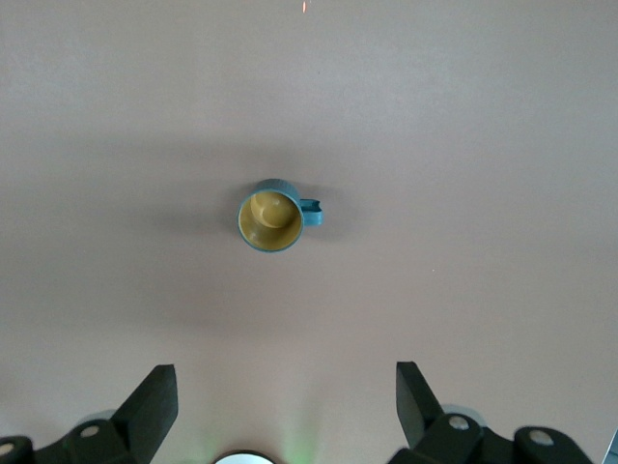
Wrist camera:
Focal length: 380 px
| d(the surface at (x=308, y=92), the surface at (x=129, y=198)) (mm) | 302 |
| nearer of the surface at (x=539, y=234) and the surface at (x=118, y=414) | surface at (x=118, y=414) |
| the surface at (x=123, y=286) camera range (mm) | 591 |
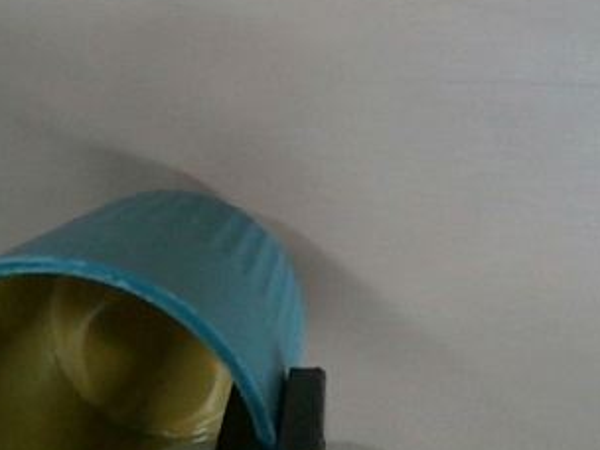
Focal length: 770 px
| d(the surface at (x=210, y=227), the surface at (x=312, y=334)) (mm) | 63 |
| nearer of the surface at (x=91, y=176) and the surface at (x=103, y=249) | surface at (x=103, y=249) |
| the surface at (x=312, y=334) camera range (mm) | 251 |
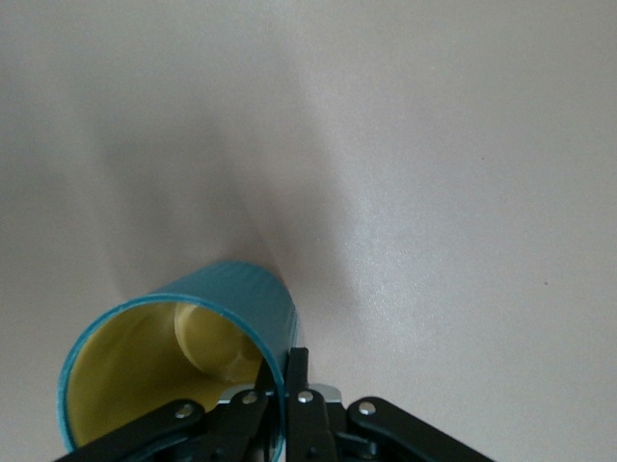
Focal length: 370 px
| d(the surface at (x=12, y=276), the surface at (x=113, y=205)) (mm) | 76 |
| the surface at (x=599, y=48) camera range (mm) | 210 |
